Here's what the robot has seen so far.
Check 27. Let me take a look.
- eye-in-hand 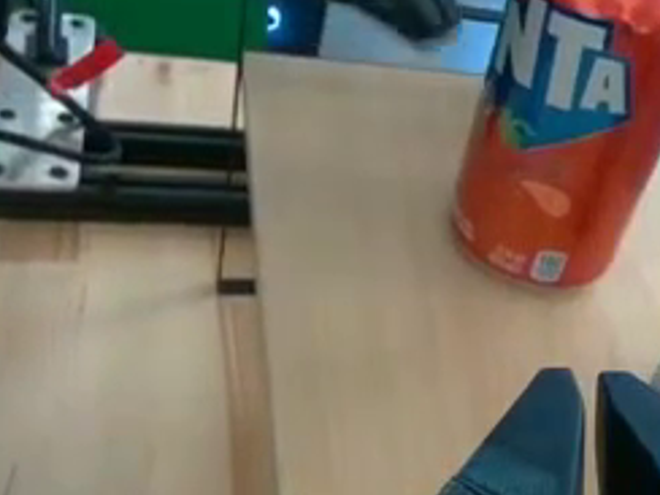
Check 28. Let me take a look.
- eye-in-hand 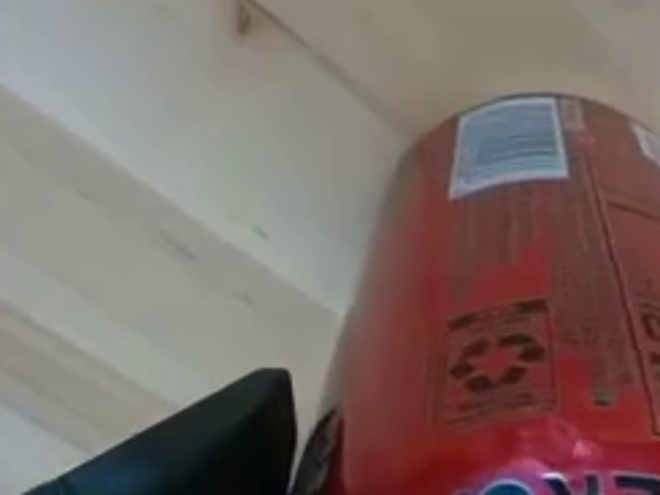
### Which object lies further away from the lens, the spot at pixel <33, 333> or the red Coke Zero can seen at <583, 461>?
the spot at pixel <33, 333>

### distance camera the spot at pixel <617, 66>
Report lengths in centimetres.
approximately 15.8 cm

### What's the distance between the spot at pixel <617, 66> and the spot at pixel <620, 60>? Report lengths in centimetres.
approximately 0.1 cm

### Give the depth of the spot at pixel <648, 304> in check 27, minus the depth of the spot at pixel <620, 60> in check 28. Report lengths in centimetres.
15.5 cm

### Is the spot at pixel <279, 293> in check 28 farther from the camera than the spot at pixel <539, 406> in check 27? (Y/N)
Y

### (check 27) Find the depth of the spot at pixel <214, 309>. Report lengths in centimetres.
approximately 48.9 cm

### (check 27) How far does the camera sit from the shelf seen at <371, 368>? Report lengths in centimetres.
approximately 27.6 cm

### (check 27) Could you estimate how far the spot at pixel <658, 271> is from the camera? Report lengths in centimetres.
approximately 32.9 cm

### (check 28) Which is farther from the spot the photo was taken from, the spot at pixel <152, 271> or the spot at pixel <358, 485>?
the spot at pixel <152, 271>

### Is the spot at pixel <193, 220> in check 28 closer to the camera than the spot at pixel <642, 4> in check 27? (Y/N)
Y

